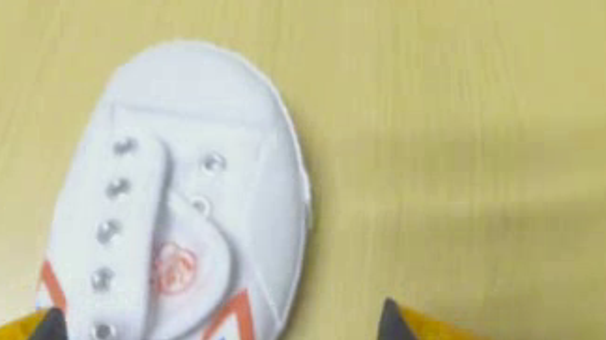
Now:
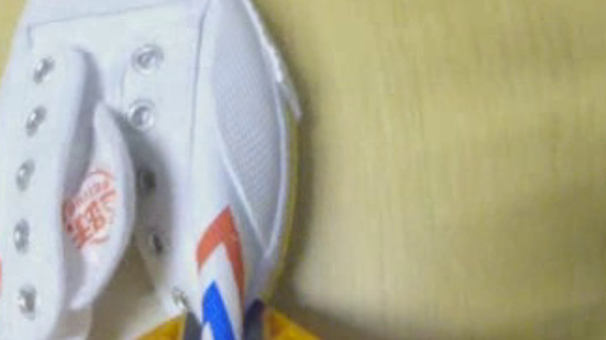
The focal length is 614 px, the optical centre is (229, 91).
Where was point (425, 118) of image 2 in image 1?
[395, 241]
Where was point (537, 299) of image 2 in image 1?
out of view
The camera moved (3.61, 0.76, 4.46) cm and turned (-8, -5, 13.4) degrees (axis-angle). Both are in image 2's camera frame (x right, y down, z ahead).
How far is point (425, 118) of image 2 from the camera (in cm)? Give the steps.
In image 1: (395, 241)
Lens distortion: too large to triangulate
Depth ≈ 19.9 cm
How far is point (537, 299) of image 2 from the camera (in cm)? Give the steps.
In image 1: out of view, so can't triangulate
Depth ≈ 16.7 cm
